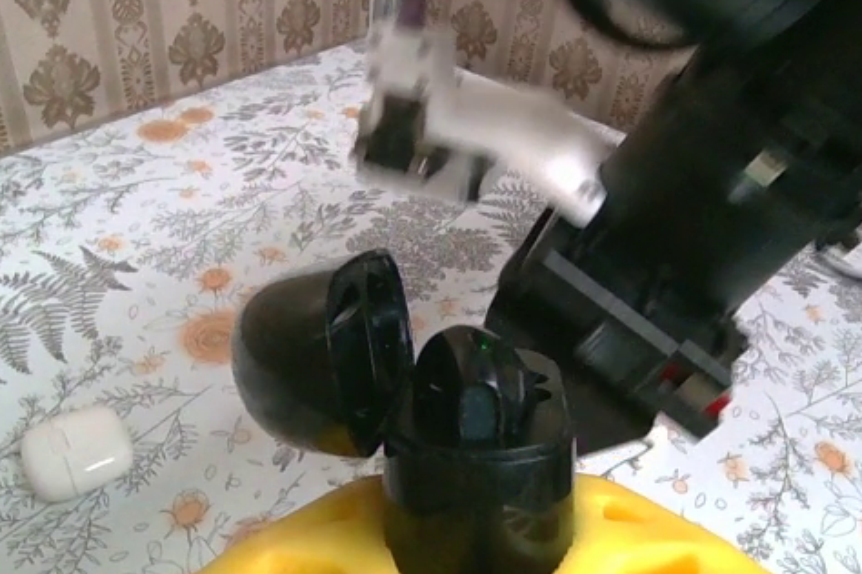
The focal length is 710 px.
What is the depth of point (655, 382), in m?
0.180
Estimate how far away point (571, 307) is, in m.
0.175
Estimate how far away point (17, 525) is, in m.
0.316
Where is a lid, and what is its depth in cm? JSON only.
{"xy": [320, 344], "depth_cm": 6.8}
